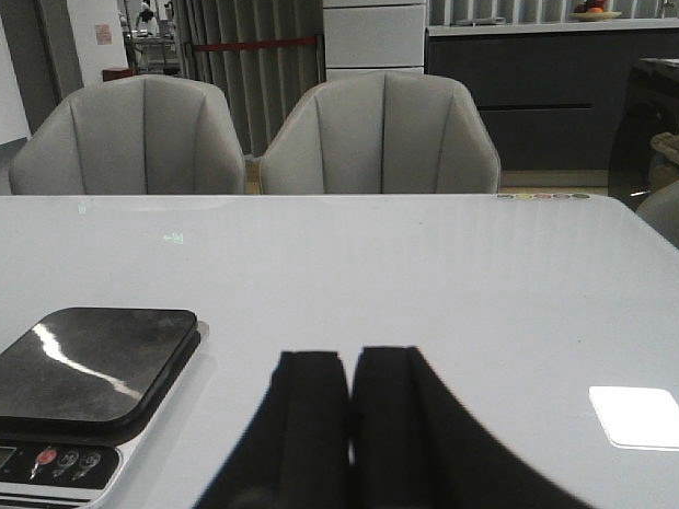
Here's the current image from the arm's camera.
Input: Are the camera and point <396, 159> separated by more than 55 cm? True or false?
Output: True.
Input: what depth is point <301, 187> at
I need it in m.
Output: 1.156 m.
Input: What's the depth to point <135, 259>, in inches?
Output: 26.7 in.
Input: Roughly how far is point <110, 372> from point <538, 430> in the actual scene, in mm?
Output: 307 mm.
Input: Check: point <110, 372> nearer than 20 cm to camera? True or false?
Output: False.
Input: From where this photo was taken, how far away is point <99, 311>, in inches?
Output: 18.9 in.
